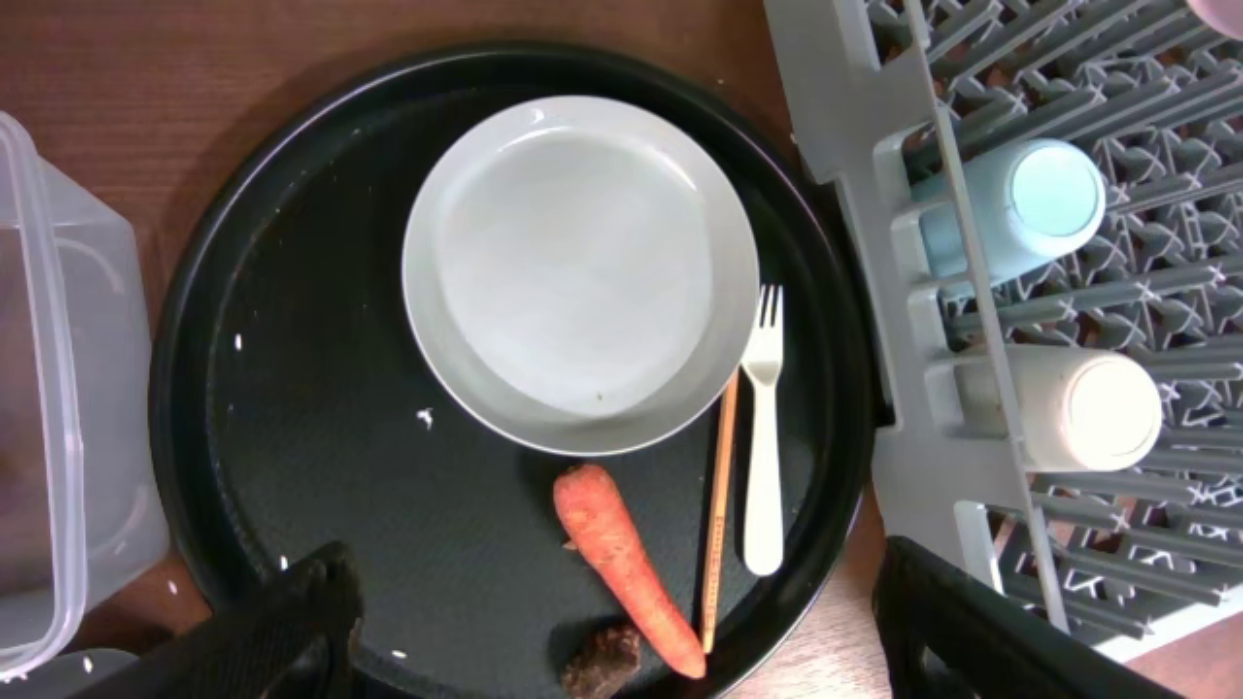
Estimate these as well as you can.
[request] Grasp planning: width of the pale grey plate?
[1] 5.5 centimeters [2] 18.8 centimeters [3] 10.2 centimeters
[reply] 2
